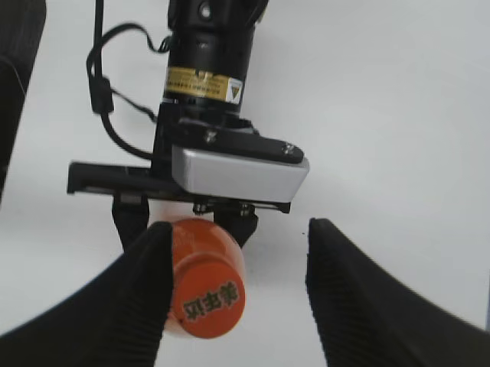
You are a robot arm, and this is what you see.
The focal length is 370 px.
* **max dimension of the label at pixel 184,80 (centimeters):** 5.0
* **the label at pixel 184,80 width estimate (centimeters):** 1.6
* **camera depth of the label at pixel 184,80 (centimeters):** 23.7
